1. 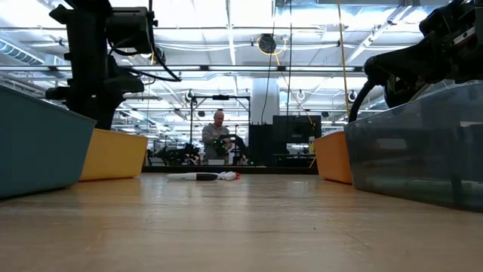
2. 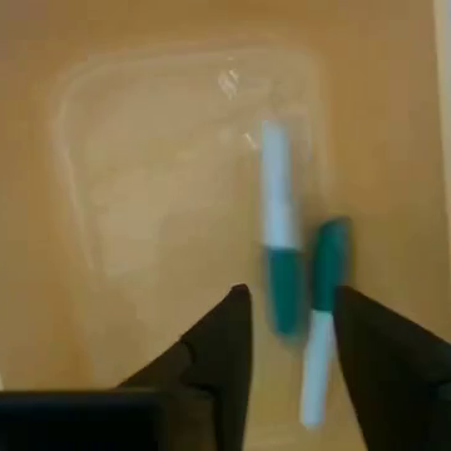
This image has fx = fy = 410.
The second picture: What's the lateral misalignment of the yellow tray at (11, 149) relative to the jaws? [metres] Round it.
Left 0.09 m.
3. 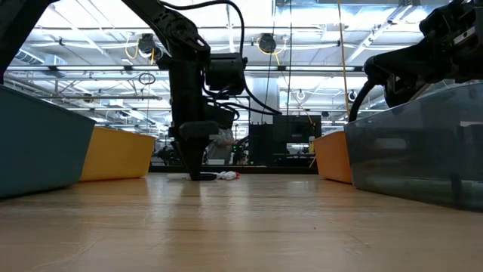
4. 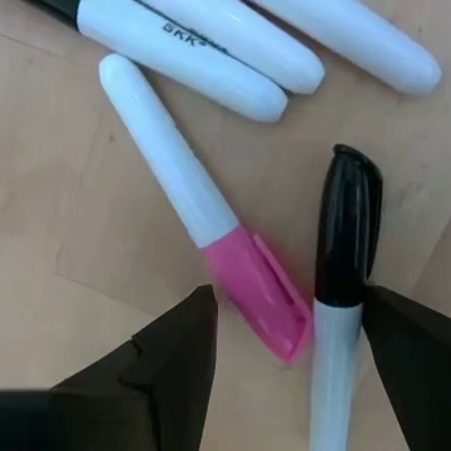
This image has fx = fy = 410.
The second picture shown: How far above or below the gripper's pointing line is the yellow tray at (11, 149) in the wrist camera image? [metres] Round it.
Up 0.03 m.
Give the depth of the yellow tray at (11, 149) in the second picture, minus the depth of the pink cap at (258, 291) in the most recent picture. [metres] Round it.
0.03 m.
